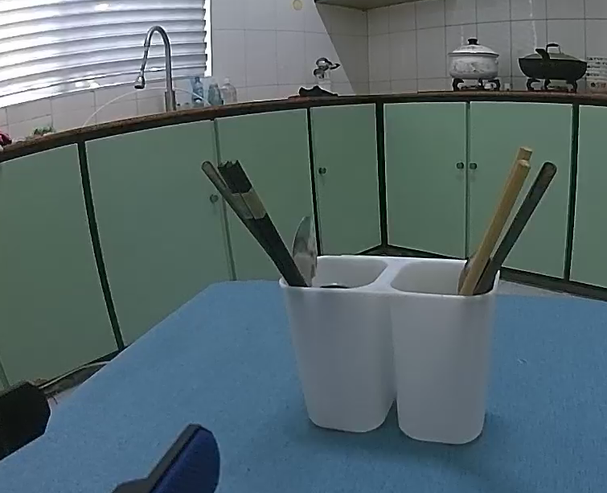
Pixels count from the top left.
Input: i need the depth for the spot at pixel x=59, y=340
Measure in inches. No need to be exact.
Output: 57
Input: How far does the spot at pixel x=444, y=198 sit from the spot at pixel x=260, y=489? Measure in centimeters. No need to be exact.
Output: 191
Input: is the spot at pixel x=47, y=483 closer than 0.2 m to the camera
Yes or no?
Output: No
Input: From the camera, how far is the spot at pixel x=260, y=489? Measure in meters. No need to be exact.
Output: 0.31
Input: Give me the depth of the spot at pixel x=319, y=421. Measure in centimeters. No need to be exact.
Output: 37
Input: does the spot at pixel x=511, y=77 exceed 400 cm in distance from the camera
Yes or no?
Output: No
